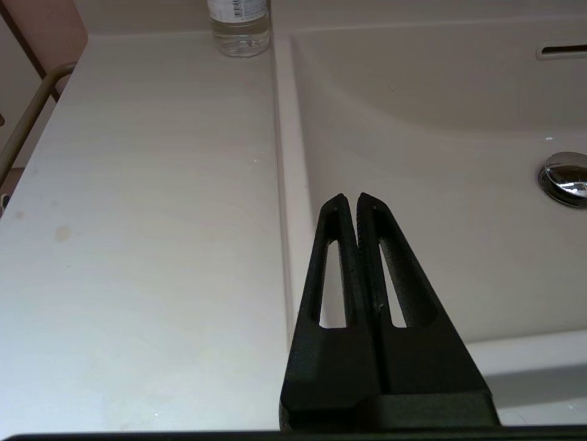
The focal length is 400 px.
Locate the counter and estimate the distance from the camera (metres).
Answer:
(139, 214), 0.351 metres

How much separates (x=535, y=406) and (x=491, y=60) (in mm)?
331

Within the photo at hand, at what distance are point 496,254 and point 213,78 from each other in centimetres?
36.1

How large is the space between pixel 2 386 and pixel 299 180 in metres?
0.23

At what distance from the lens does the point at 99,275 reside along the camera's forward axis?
314 millimetres

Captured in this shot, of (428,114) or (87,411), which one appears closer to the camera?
(87,411)

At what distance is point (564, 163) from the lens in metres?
0.39

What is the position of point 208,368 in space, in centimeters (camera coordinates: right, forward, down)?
(-5.5, 26.1, 9.6)

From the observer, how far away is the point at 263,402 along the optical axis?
0.802ft

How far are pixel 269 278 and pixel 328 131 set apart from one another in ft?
0.53

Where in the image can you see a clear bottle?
(239, 24)

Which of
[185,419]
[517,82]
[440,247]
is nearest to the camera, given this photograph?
[185,419]

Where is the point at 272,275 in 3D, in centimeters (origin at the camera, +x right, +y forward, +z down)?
(-1.6, 30.2, 4.2)

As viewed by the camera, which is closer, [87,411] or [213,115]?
[87,411]

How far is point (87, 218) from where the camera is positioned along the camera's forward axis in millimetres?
353

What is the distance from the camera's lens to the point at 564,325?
0.28 meters

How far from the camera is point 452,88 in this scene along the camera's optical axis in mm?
415

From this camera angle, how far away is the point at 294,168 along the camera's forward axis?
295mm

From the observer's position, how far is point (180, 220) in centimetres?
34.3
